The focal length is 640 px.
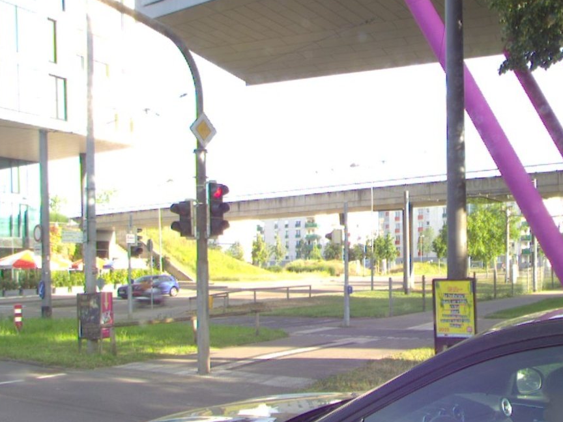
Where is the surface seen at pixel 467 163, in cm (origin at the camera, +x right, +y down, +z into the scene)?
(292, -72, 989)

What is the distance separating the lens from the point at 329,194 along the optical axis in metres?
48.6

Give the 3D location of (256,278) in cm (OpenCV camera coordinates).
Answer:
(-247, 678, 6633)

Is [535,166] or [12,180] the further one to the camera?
[12,180]

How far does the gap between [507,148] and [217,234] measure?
12.2 metres

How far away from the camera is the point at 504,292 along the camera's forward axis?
100ft

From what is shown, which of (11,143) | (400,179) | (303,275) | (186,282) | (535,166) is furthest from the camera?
(303,275)

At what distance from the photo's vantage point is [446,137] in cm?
998

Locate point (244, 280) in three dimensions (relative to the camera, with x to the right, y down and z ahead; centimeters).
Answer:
(-359, 674, 6424)

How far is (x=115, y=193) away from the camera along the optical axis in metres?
76.3

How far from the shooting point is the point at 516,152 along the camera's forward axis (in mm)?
19529

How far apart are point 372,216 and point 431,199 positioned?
4.22 m

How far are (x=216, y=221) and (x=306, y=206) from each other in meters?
39.7

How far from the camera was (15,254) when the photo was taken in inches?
1923

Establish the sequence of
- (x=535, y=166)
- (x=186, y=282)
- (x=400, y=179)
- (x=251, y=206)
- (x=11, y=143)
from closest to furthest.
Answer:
(x=535, y=166), (x=400, y=179), (x=11, y=143), (x=251, y=206), (x=186, y=282)

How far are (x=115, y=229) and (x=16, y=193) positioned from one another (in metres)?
13.9

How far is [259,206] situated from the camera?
173 ft

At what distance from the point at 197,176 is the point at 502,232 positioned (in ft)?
176

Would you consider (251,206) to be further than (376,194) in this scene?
Yes

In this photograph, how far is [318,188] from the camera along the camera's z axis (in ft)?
162

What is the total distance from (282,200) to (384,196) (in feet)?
30.0

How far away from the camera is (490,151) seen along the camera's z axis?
64.5 ft

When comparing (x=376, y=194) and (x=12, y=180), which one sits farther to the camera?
(x=12, y=180)
